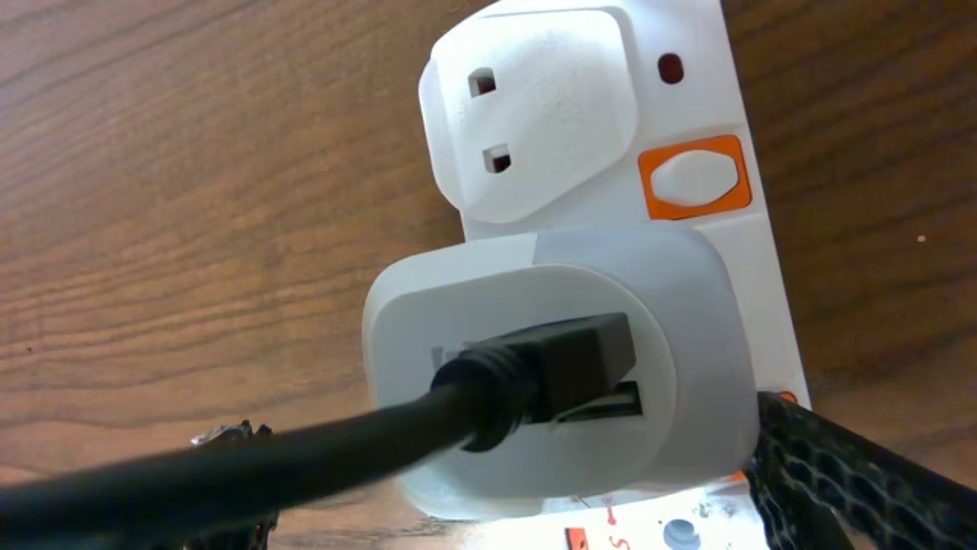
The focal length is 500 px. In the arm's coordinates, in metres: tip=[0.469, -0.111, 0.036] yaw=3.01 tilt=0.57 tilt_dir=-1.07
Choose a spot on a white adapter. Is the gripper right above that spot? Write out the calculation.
White adapter: at (457, 306)
Going straight down, the gripper lands at: (482, 454)
Gap right in the picture: about 0.000 m
Gap up in the picture: about 0.028 m
Picture right, in the arm's axes = (cos(yaw), sin(yaw)) = (cos(3.01), sin(3.01)) = (-0.991, 0.131)
Picture up, in the arm's axes = (-sin(yaw), cos(yaw)) = (-0.131, -0.991)
Move = gap right * picture right + gap up * picture up = 0.000 * (-0.991, 0.131) + 0.028 * (-0.131, -0.991) = (-0.004, -0.028) m
Target = tip + move = (0.469, -0.111) + (-0.004, -0.028) = (0.465, -0.139) m
Distance to move = sqrt((-0.004)^2 + (-0.028)^2) = 0.028 m
Lined up (within 0.02 m)? 0.028 >= 0.02, so no
